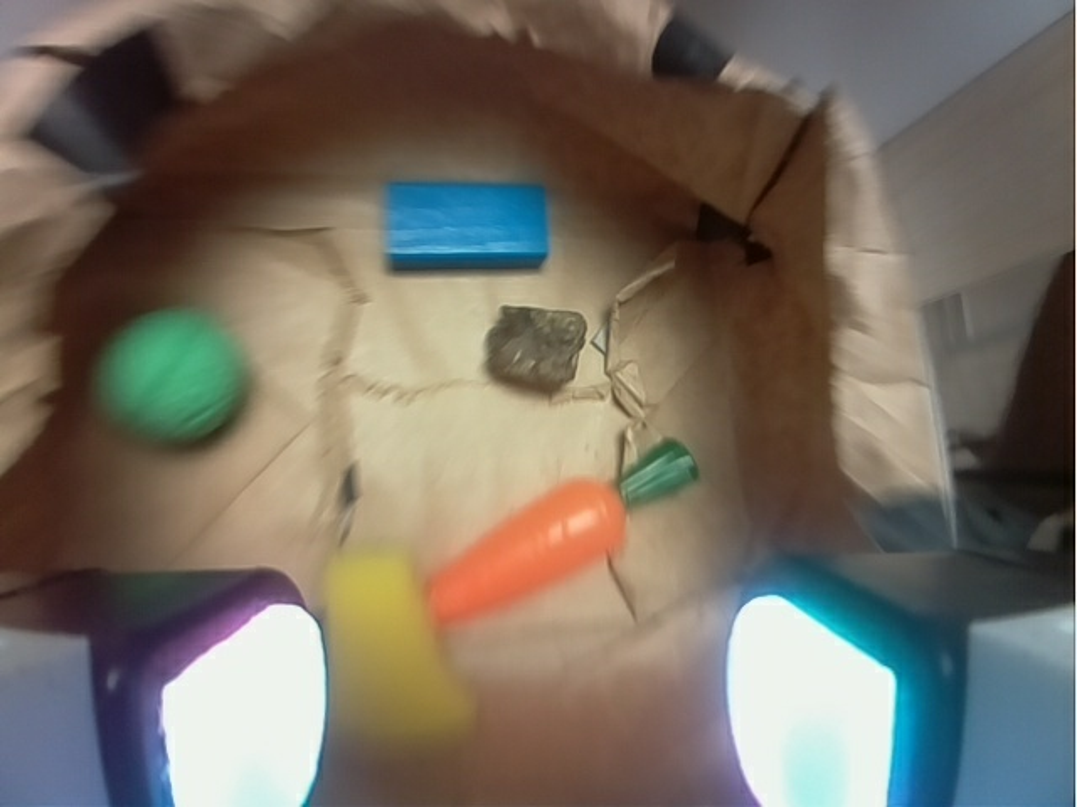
The width across the orange carrot at [530, 548] works out to 2.8 cm.
Comparing the rock at [535, 345] and the yellow sponge at [391, 639], the smaller distance from the camera belongs to the yellow sponge.
The orange carrot at [530, 548] has a depth from the camera of 19.2 cm.
Tip to tip, the orange carrot at [530, 548] measures about 7.8 cm.
